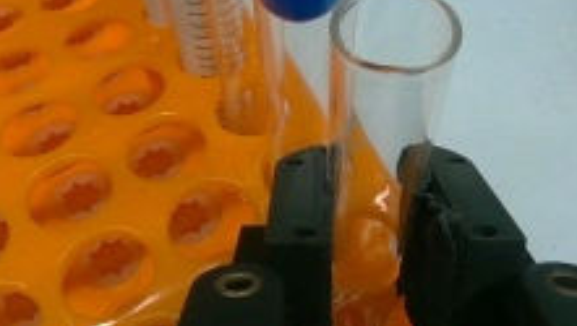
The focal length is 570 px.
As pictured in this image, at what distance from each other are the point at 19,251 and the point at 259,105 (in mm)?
60

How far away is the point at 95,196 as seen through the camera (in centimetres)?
12.8

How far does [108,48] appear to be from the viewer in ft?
0.501

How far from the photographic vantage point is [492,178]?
0.582 feet

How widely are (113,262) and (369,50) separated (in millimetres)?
78

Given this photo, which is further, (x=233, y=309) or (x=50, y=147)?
(x=50, y=147)

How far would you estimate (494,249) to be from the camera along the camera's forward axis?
7.2 centimetres

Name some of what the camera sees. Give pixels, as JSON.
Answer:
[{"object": "open glass tube", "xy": [390, 87]}]

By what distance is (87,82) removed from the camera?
0.144m

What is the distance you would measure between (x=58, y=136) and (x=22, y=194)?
0.067ft

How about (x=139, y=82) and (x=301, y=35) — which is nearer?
(x=301, y=35)

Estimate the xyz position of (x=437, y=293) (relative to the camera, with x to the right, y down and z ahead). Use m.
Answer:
(0.021, 0.018, 0.078)

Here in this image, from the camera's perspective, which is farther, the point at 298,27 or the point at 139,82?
the point at 139,82

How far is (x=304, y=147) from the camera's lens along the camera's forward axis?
0.094 meters

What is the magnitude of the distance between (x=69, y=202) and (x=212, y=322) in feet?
0.249

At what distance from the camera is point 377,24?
62 mm

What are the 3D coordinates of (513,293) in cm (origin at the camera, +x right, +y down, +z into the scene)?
(2.9, 1.7, 7.2)

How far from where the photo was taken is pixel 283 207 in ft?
0.267
